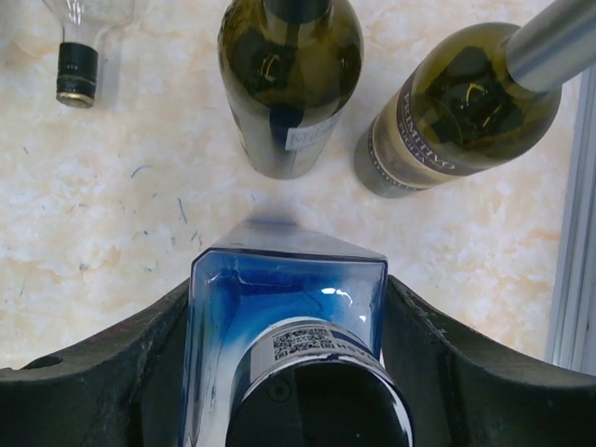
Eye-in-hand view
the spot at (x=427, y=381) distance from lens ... 89mm.
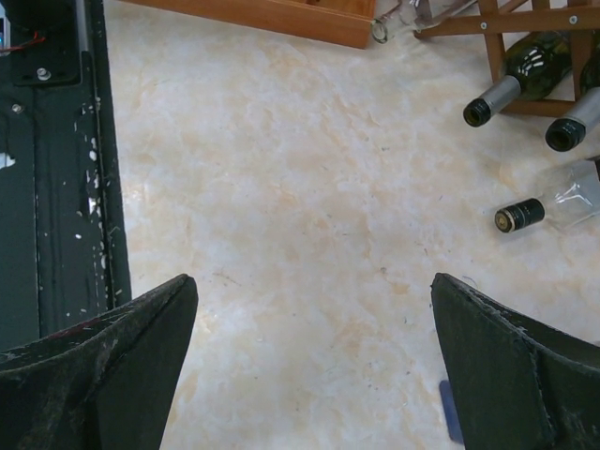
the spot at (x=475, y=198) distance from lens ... 487mm.
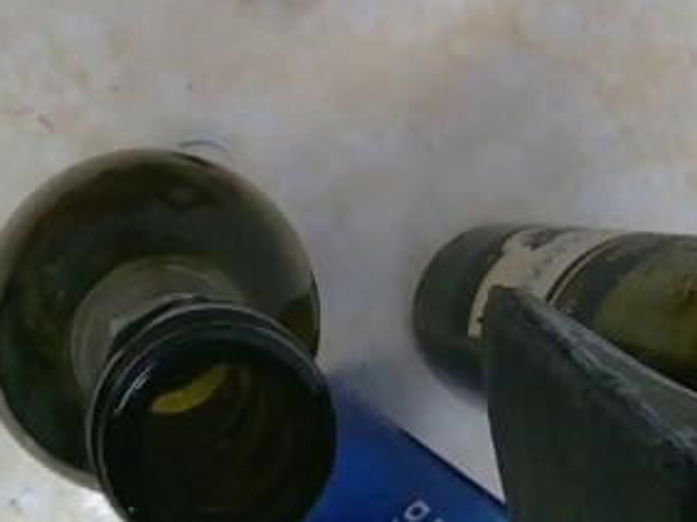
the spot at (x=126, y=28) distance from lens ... 396mm.
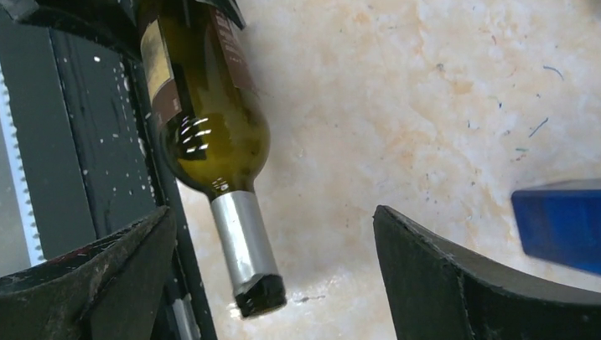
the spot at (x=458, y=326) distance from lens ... 82mm.
